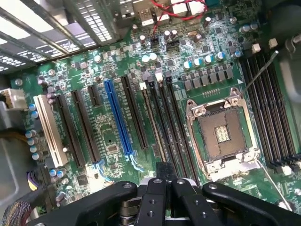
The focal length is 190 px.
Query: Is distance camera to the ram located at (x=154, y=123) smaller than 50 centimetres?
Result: yes
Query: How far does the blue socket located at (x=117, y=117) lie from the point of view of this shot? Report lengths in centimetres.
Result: 21.5
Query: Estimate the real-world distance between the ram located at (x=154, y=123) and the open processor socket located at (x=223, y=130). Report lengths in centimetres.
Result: 8.5
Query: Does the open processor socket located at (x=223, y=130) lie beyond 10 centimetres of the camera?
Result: yes
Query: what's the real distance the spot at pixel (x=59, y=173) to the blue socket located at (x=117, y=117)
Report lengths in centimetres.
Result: 9.5
